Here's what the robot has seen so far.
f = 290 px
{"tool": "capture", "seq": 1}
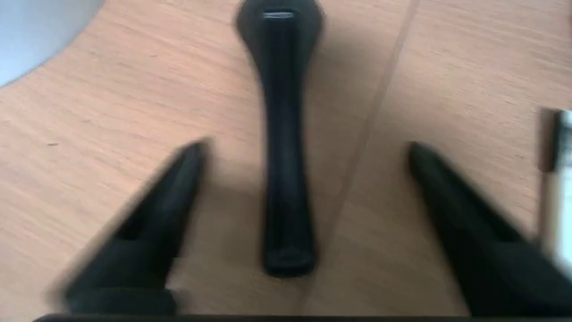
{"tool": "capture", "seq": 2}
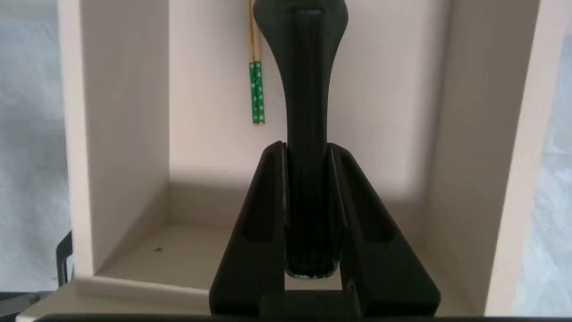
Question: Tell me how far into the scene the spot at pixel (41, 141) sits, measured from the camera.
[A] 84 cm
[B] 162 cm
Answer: [A] 84 cm

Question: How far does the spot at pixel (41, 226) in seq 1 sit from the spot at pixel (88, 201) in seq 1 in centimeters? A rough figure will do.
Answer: 2 cm

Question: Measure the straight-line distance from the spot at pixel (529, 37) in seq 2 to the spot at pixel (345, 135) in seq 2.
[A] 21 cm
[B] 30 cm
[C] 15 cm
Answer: [A] 21 cm

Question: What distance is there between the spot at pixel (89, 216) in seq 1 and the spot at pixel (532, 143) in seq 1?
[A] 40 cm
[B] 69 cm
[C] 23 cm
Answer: [C] 23 cm

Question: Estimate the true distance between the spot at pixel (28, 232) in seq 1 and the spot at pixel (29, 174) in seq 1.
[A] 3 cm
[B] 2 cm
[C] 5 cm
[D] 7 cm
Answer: [A] 3 cm

